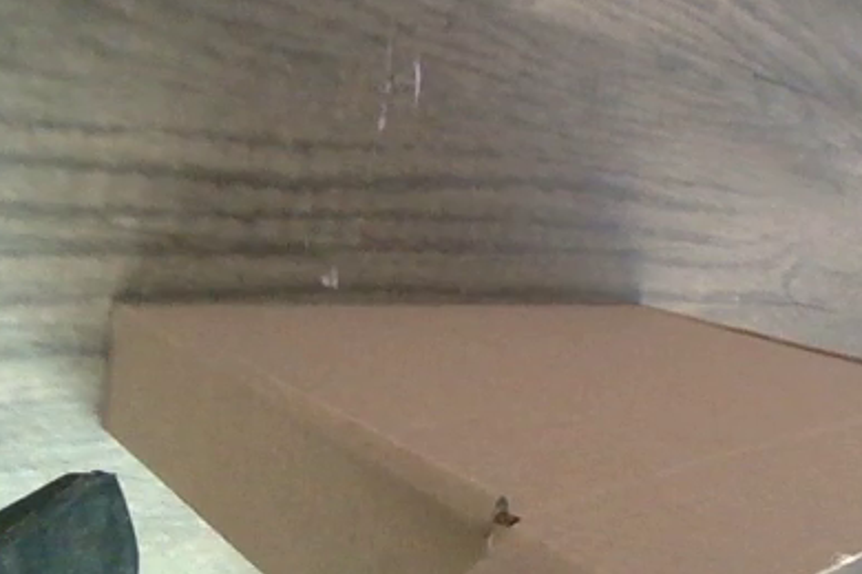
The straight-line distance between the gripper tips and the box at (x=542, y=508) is 20 millimeters.
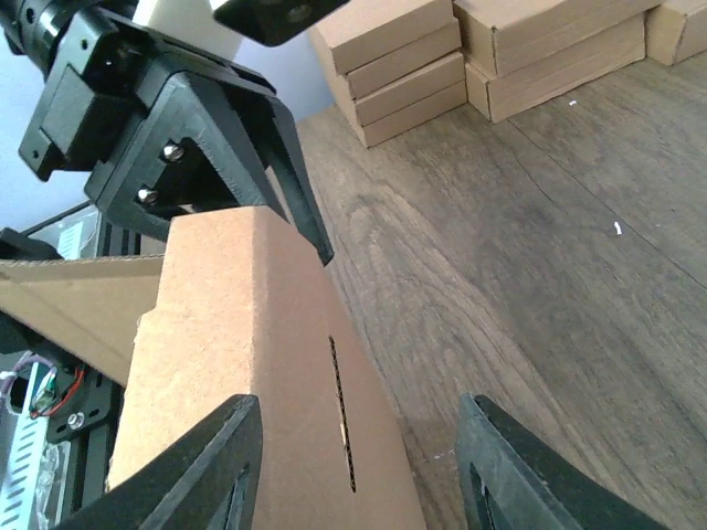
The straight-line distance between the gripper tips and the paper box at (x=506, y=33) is 442 millimeters.
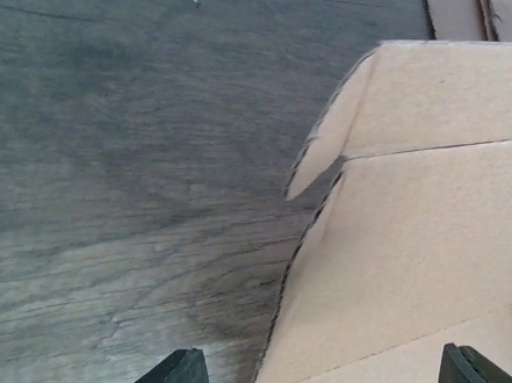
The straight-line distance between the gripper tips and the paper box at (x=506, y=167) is 89 millimeters.
